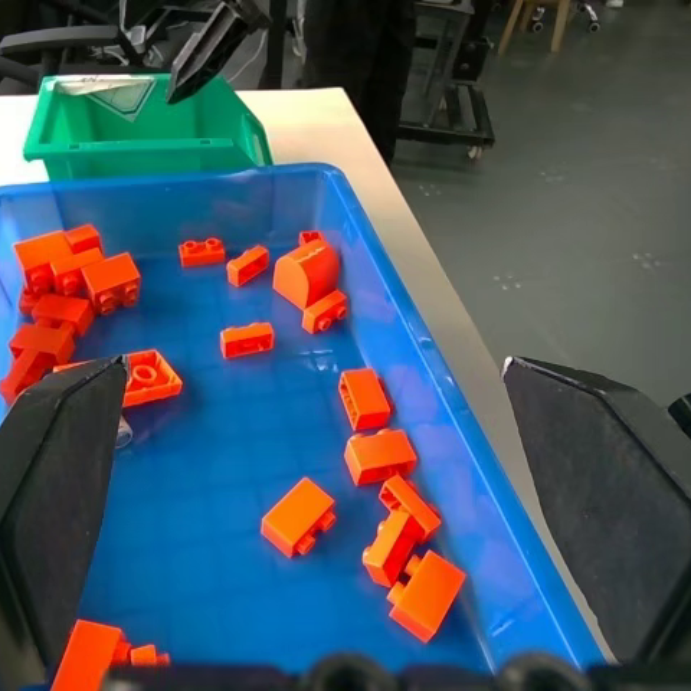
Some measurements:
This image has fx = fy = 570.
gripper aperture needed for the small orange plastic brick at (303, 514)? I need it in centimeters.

~2 cm

